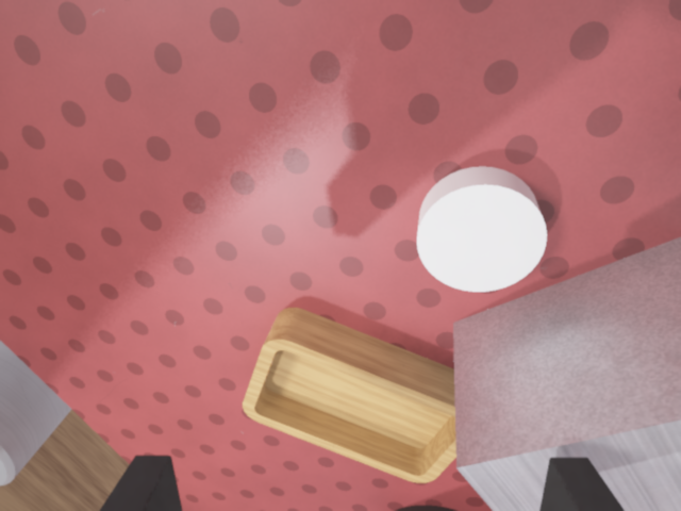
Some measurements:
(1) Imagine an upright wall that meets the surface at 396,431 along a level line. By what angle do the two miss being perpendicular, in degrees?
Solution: 0°.
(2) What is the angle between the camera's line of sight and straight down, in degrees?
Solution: 35°.
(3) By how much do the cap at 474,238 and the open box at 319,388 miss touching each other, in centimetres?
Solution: 4.5 centimeters.
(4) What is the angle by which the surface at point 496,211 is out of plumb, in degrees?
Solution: 90°.
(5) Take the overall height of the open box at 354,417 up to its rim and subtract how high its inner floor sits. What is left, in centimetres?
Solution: 1.3 centimeters.
